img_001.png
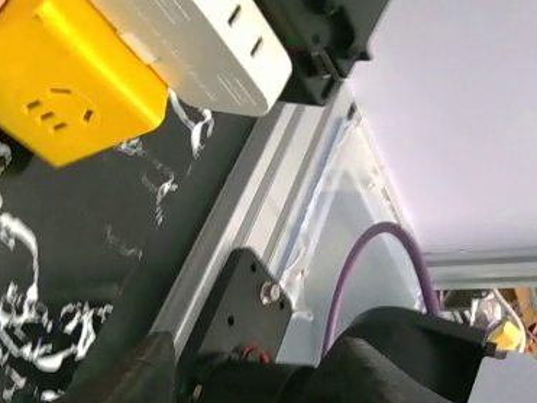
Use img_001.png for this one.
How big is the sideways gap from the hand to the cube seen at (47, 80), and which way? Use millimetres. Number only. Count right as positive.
-71
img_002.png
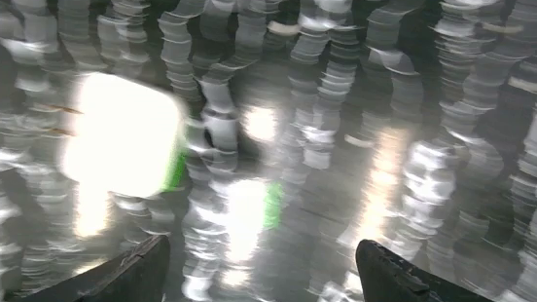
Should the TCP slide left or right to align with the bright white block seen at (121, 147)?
left
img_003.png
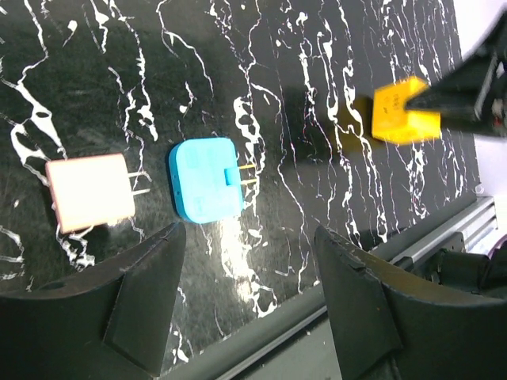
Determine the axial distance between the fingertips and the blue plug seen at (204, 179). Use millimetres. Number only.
81
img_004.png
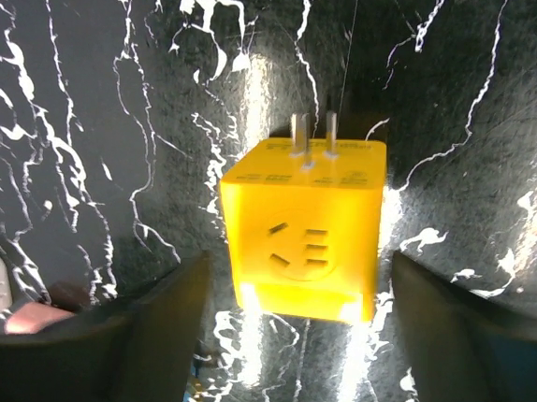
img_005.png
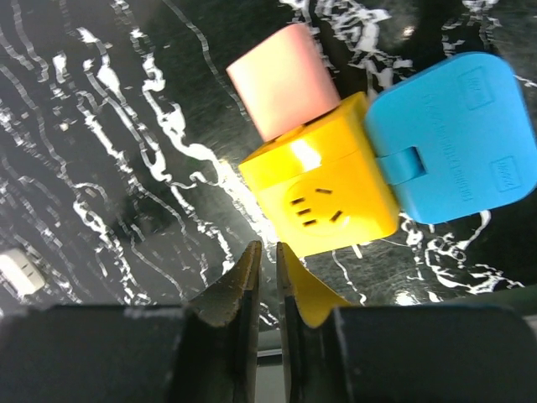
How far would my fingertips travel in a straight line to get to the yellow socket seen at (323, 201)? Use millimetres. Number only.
33
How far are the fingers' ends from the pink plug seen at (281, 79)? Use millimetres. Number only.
79
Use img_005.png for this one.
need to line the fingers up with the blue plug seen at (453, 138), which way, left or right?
right
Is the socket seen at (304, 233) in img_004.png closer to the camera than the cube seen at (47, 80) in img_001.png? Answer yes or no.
yes
